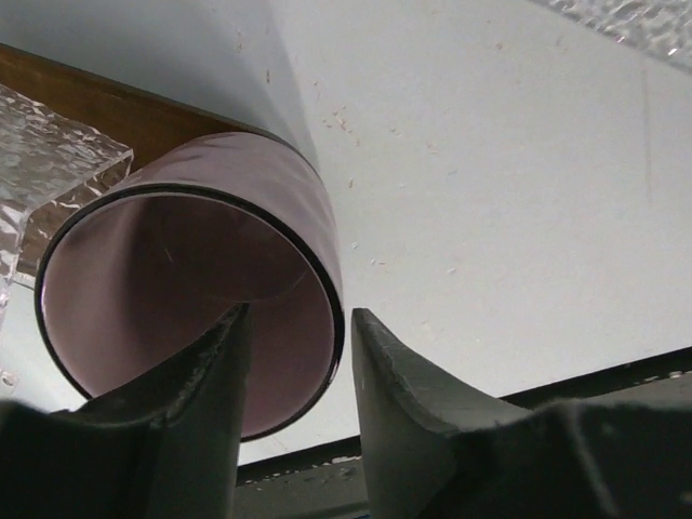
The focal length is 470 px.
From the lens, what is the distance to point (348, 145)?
22.2 centimetres

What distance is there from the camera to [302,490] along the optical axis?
32.2 centimetres

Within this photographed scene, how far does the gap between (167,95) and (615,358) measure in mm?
282

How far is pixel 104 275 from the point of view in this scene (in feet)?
0.497

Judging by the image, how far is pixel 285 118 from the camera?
0.705 feet

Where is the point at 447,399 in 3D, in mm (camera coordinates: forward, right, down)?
(77, 16, 23)

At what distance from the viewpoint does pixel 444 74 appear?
8.26 inches

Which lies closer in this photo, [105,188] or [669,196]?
[105,188]

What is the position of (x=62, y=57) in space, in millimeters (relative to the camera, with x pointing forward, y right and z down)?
(199, -129, -91)

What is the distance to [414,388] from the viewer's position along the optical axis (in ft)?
0.273

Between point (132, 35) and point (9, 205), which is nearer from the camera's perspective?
point (9, 205)

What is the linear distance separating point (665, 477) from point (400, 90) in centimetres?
20.1

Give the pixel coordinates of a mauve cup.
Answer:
(169, 281)

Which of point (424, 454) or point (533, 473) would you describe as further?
point (424, 454)

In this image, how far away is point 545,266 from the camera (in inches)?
9.98

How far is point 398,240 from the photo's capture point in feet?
0.801

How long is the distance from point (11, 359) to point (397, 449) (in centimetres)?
28.9

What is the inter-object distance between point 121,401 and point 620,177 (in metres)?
0.241
